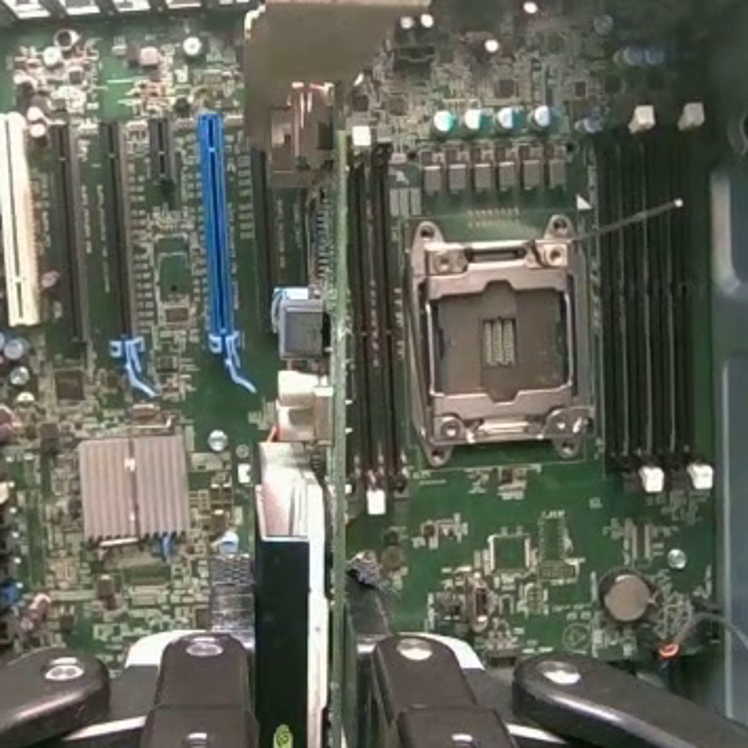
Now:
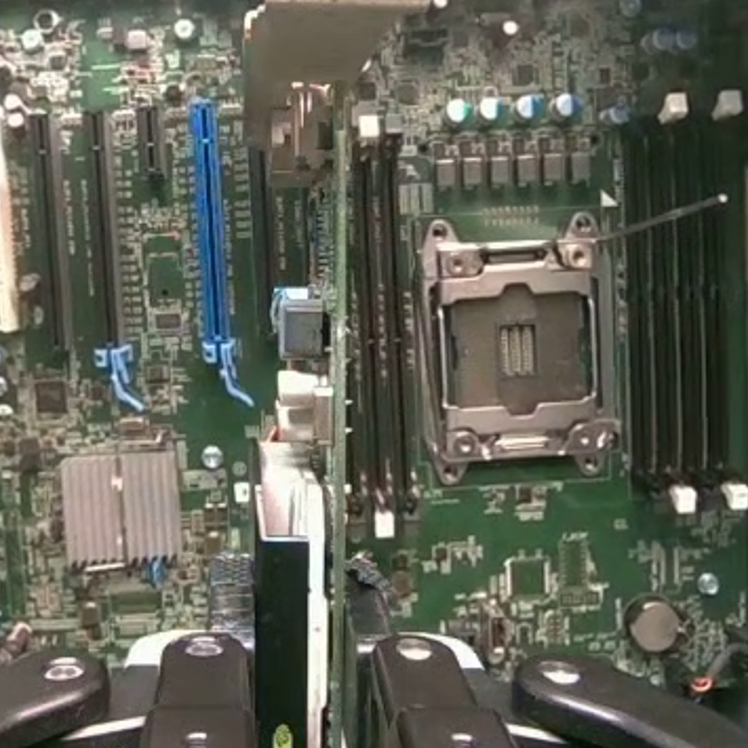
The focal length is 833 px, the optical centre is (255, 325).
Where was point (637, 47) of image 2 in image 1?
[609, 62]
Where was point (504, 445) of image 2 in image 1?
[487, 430]
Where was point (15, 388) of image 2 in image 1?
[36, 377]
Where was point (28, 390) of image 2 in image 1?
[48, 379]
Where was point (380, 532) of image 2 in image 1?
[372, 509]
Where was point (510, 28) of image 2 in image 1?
[492, 46]
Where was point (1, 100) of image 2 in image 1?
[24, 111]
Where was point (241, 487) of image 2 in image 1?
[244, 469]
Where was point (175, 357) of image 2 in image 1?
[184, 348]
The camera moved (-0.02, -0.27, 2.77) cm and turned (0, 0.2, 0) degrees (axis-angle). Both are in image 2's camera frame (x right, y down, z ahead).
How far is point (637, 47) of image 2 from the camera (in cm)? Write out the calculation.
Same point in image 1: (609, 62)
Lens distortion: small
Corrected for the turn = (609, 62) rotated by (0, -0.2, 0) degrees = (606, 62)
Parallax in x = 606 - 637 = -31 px
Pixels from centre = 606 - 255 = 351 px
Depth = (focal length · move right - pixels from centre · move ahead) / parallax = (833 · (-0.02) - 351 · 2.77) / (-31) = (-16.66 - 972.27) / (-31) = -988.93 / (-31) = 31.9 cm
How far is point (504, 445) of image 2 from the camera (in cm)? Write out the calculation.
Same point in image 1: (487, 430)
Lens distortion: small
Corrected for the turn = (487, 430) rotated by (0, -0.2, 0) degrees = (484, 430)
Parallax in x = 484 - 504 = -20 px
Pixels from centre = 484 - 255 = 229 px
Depth = (focal length · move right - pixels from centre · move ahead) / parallax = (833 · (-0.02) - 229 · 2.77) / (-20) = (-16.66 - 634.33) / (-20) = -650.99 / (-20) = 32.5 cm
